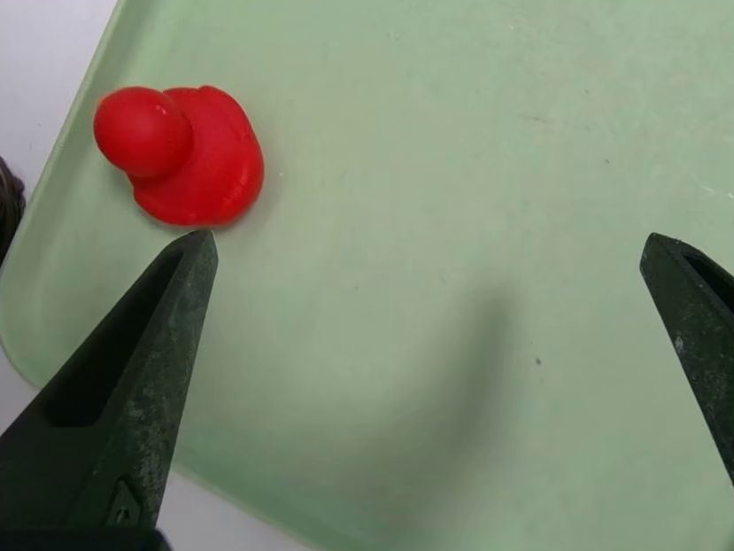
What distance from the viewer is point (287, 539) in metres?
0.203

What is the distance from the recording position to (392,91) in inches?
7.55

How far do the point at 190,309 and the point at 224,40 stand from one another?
132 millimetres

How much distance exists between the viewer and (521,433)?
0.186 meters

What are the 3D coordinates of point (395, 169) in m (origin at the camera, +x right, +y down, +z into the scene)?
(0.010, -0.036, 0.192)

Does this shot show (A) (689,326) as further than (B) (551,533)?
No

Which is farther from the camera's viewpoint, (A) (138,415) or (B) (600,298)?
(B) (600,298)

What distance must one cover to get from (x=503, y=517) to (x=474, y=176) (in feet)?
0.371

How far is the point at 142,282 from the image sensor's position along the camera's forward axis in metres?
0.100

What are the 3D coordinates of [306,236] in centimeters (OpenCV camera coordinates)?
(-2.1, -1.4, 19.8)

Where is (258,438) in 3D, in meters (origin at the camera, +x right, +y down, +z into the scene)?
(-0.038, 0.057, 0.201)

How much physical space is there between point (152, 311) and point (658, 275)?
97 millimetres

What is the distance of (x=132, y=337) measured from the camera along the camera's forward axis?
9.0 cm

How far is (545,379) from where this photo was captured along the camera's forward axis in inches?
7.27

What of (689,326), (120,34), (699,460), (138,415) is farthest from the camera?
(120,34)

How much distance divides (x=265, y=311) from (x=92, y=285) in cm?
6.6

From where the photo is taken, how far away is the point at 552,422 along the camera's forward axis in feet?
0.605

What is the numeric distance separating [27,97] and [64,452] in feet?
0.650

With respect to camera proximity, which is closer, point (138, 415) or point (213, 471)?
point (138, 415)

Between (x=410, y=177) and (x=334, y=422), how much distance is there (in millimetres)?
87

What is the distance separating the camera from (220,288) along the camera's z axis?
0.203 meters

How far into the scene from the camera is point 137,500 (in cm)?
8.0

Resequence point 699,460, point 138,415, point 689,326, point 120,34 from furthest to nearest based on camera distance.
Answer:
1. point 120,34
2. point 699,460
3. point 689,326
4. point 138,415
